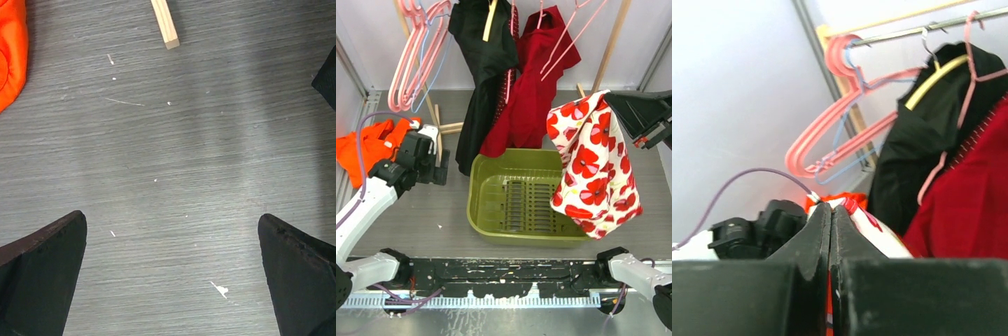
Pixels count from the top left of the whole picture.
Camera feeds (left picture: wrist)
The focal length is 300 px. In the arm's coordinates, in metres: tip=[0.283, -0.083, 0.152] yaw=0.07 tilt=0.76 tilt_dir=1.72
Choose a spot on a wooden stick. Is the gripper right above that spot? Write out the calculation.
Wooden stick: at (165, 24)
Spot straight below the gripper: (184, 171)
Gap right in the picture: about -0.015 m
Gap up in the picture: about 0.126 m
Picture right, in the arm's axes = (cos(yaw), sin(yaw)) = (cos(0.07), sin(0.07)) = (0.998, 0.070)
Picture up, in the arm's axes = (-sin(yaw), cos(yaw)) = (-0.070, 0.998)
Move = gap right * picture right + gap up * picture up = -0.015 * (0.998, 0.070) + 0.126 * (-0.070, 0.998) = (-0.024, 0.125) m
Goal = tip + move = (0.283, -0.083) + (-0.024, 0.125) = (0.259, 0.042) m
Length of the move = sqrt((-0.024)^2 + 0.125^2) = 0.127 m
Lined up (within 0.02 m)? 0.127 >= 0.02, so no
